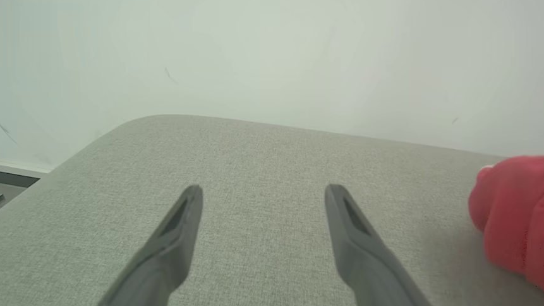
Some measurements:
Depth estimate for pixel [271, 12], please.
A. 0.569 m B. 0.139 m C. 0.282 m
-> A. 0.569 m
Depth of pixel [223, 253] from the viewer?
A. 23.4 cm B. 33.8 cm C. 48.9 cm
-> A. 23.4 cm
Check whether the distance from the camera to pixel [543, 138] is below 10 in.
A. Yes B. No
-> B. No
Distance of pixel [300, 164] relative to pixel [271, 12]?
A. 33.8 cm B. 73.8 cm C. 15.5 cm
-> A. 33.8 cm
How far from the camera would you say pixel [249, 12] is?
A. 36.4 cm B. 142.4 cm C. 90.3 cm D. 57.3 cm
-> D. 57.3 cm
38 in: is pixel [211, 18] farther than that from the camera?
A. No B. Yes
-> A. No
